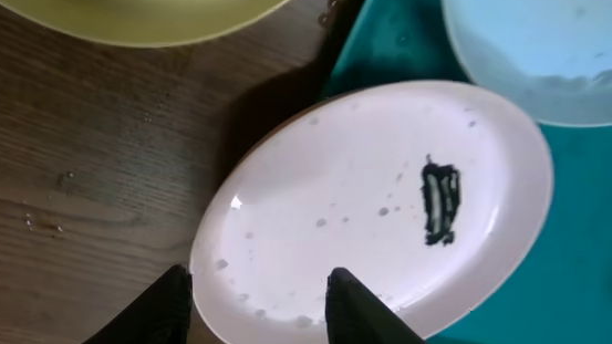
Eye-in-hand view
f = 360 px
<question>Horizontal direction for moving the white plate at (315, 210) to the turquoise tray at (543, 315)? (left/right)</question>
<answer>right</answer>
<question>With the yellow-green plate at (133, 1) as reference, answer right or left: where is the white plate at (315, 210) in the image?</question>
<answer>right</answer>
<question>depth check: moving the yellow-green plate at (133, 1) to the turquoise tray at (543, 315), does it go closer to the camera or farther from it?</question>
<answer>farther</answer>
